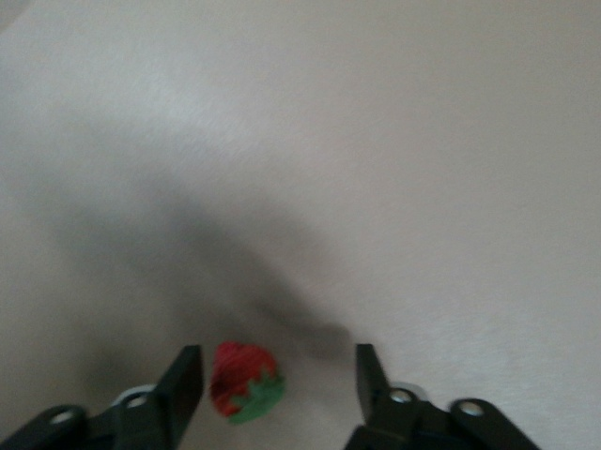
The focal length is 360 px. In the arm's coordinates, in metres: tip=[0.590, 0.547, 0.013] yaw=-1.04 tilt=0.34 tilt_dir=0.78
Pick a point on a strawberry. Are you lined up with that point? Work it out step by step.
Strawberry: at (247, 383)
Spot straight below the gripper: (281, 356)
Gap right in the picture ≈ -0.013 m
Gap up in the picture ≈ -0.010 m
Picture right, in the arm's axes = (cos(yaw), sin(yaw)) = (cos(-1.04), sin(-1.04)) = (0.506, -0.862)
Picture up, in the arm's axes = (-sin(yaw), cos(yaw)) = (0.862, 0.506)
Move = gap right × picture right + gap up × picture up = -0.013 × (0.506, -0.862) + (-0.010) × (0.862, 0.506) = (-0.015, 0.006) m
Goal = tip + move = (0.590, 0.547) + (-0.015, 0.006) = (0.575, 0.553) m
Length of the move = √((-0.015)² + 0.006²) = 0.016 m
Lined up (within 0.02 m)? 0.016 < 0.02, so yes
